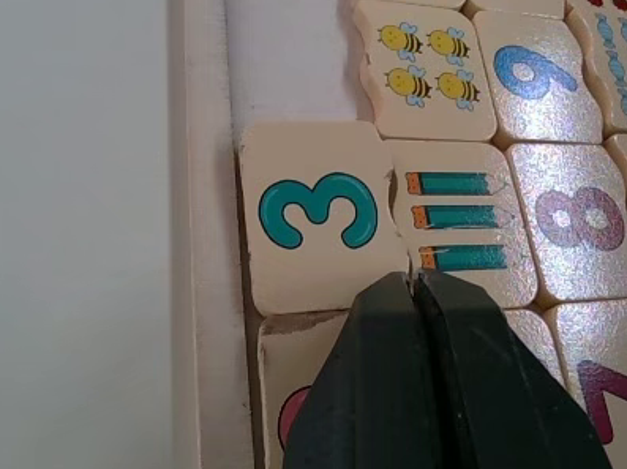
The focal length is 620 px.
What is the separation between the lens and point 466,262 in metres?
0.116

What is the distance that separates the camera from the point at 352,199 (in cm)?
11.4

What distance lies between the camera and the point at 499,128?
0.432 feet

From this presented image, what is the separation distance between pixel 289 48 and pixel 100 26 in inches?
1.47

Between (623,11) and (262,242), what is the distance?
11.9 cm

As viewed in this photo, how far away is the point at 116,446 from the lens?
3.71 inches

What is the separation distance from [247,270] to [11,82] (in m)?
0.054

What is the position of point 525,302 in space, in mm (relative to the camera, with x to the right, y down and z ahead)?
(40, 13, 115)

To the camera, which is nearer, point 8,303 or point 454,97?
point 8,303

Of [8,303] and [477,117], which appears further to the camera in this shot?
[477,117]

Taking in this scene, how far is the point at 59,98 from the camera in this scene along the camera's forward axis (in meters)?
0.115

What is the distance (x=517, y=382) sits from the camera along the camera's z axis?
6.9 centimetres

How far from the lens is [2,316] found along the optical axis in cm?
9.8

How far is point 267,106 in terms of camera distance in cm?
12.3

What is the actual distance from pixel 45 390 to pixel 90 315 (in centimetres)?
1.3

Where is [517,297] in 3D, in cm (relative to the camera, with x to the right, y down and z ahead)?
(3.8, 1.2, 11.5)

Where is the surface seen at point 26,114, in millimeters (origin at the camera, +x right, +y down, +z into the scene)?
(-51, -21, 112)

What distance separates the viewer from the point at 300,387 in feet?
0.324

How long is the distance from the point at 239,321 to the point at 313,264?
0.016 meters

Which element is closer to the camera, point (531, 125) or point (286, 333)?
point (286, 333)

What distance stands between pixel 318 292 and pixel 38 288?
0.045 metres
